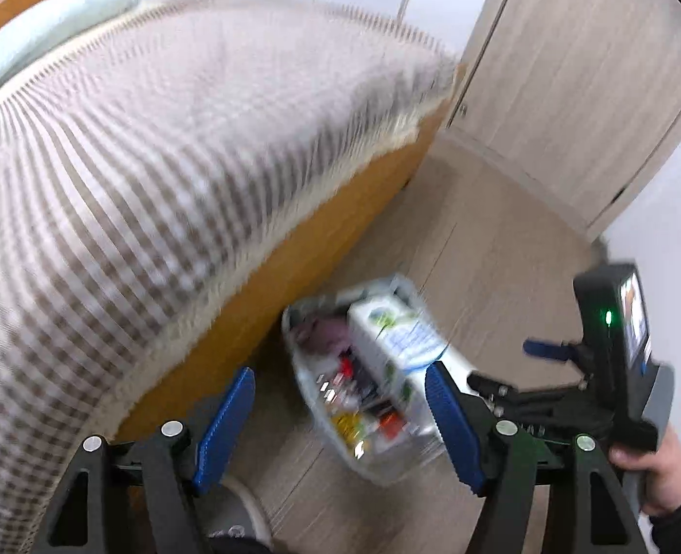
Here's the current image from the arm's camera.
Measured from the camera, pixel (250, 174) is 17cm away.
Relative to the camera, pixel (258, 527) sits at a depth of 35cm.
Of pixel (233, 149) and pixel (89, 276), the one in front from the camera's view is pixel (89, 276).
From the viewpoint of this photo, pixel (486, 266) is 79cm away.
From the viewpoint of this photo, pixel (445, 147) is 112cm away.
